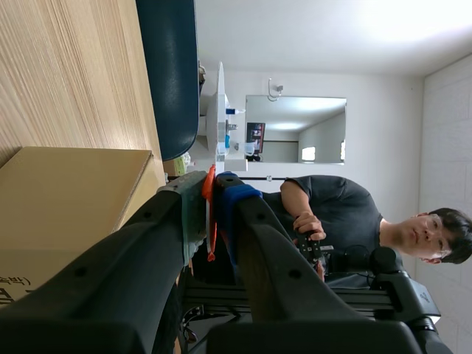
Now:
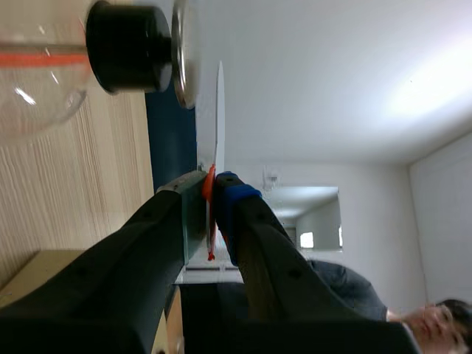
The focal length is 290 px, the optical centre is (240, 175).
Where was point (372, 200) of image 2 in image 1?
[379, 114]
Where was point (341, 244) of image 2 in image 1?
[342, 157]
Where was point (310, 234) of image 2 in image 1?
[313, 148]
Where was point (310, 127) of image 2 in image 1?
[322, 29]
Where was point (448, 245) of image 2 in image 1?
[449, 160]
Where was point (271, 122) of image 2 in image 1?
[278, 22]
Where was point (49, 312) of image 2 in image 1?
on the gripper
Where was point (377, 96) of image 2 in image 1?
out of view
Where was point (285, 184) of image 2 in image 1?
[289, 95]
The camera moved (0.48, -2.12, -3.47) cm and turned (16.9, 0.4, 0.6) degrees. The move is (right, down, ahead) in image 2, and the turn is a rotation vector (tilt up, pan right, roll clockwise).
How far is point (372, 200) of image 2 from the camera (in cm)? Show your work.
Match in image 1: (379, 114)
Lens distortion: small
Without the rotation = (379, 114) rotated by (-16.9, -0.4, -0.6) degrees = (374, 199)
Disparity in x = 374 - 372 = 2 px, too small to triangulate
Depth by eye ~ 267.0 cm
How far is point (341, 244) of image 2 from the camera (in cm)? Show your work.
Match in image 1: (342, 157)
Lens distortion: small
Without the rotation = (342, 157) rotated by (-16.9, -0.4, -0.6) degrees = (343, 243)
Disparity in x = 343 - 341 = 2 px, too small to triangulate
Depth by eye ~ 258.8 cm
